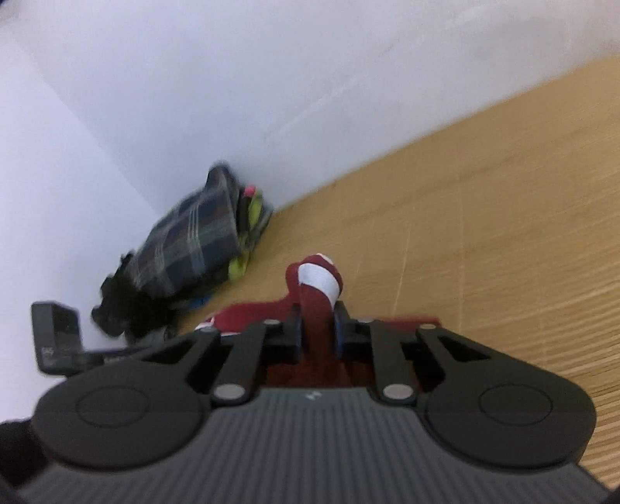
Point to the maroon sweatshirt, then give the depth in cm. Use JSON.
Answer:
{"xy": [314, 295], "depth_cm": 13.9}

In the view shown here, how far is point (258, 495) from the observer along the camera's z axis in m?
0.04

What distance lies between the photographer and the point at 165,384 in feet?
0.20

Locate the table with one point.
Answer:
(504, 194)

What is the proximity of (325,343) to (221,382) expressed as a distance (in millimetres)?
73

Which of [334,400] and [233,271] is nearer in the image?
[334,400]

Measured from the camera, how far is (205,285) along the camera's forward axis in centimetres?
63.5

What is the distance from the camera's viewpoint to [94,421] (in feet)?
0.15

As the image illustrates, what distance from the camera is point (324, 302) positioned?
138mm

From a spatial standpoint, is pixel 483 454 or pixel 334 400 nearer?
pixel 483 454

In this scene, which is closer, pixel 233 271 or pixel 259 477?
pixel 259 477

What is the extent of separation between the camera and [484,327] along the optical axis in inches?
7.91

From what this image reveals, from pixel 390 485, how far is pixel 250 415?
3.3 cm

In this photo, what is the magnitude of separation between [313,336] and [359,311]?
0.675ft

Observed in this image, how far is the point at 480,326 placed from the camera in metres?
0.20

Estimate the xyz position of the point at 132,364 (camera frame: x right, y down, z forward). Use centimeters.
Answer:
(-5.2, 2.7, 6.7)

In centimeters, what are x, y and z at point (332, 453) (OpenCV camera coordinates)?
(0.3, 3.6, 4.7)

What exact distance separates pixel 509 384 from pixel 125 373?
0.10 metres

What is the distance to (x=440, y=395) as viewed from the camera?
60 mm
